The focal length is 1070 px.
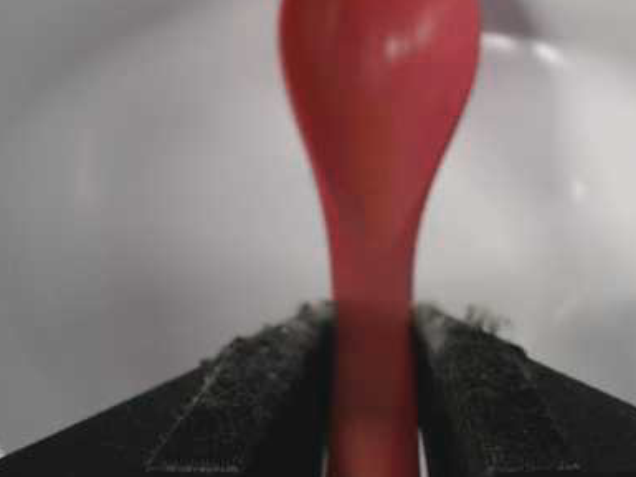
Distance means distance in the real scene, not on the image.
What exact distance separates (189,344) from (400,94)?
86 mm

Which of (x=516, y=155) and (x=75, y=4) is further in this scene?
(x=516, y=155)

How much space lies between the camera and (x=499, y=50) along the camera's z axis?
222mm

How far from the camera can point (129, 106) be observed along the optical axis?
22.2cm

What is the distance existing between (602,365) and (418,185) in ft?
0.228

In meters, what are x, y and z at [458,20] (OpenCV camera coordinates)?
(0.024, -0.038, 0.186)

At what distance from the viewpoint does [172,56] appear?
0.725ft

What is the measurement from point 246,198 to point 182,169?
0.053 ft

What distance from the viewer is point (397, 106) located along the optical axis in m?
0.182

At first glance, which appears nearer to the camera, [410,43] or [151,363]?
[410,43]

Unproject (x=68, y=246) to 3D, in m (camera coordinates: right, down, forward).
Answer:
(-0.051, 0.002, 0.223)

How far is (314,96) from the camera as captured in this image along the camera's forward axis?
0.183 metres

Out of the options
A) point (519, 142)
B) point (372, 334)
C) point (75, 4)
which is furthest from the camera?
point (519, 142)

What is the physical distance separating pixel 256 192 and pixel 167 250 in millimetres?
24

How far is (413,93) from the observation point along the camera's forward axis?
182 mm

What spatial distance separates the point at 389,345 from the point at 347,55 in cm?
5.2

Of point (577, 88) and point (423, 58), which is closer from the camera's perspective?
point (423, 58)

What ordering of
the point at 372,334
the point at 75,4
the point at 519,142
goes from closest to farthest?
the point at 372,334 → the point at 75,4 → the point at 519,142

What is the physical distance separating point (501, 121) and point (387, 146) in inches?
2.28

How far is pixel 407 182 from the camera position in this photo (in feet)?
0.583

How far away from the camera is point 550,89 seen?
0.725 ft

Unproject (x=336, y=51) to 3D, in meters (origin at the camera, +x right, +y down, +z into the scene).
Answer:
(0.003, -0.032, 0.185)

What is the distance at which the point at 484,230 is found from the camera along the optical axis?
0.237 metres
